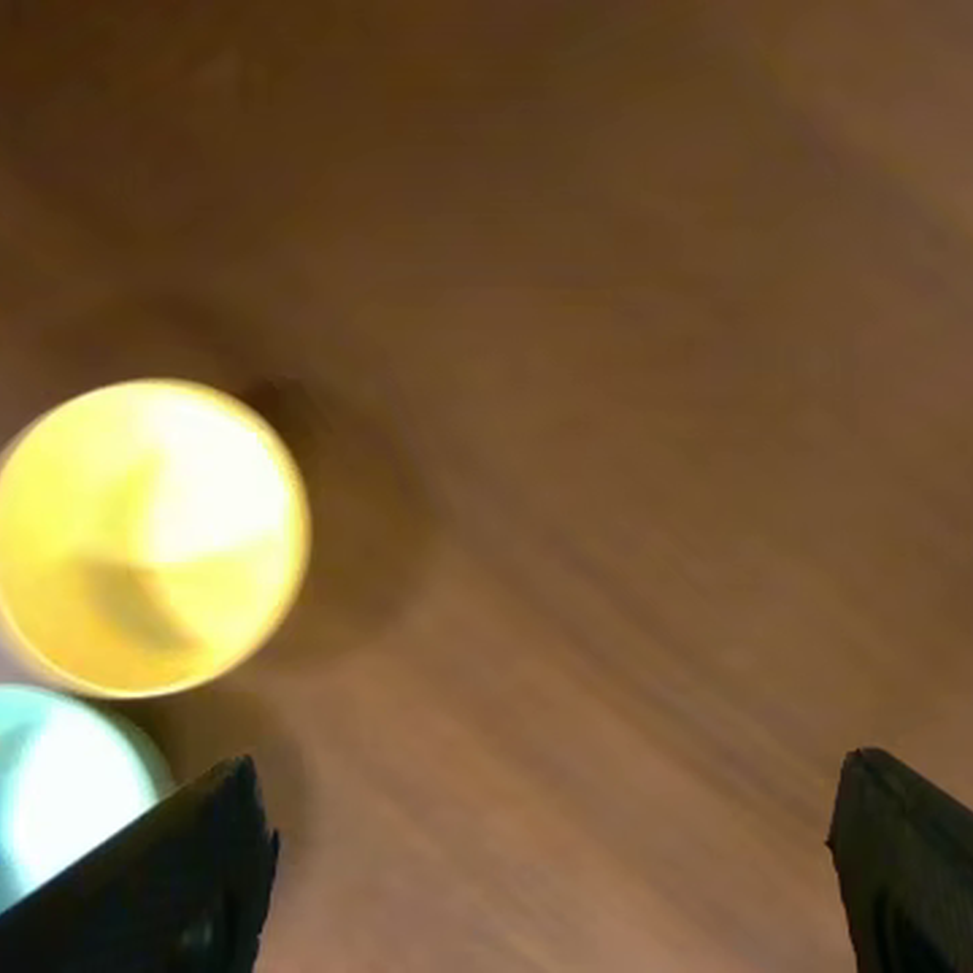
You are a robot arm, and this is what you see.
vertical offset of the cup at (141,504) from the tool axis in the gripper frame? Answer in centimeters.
9.9 down
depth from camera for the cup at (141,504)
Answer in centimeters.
37.5
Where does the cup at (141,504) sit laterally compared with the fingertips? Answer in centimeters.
17.9 to the left
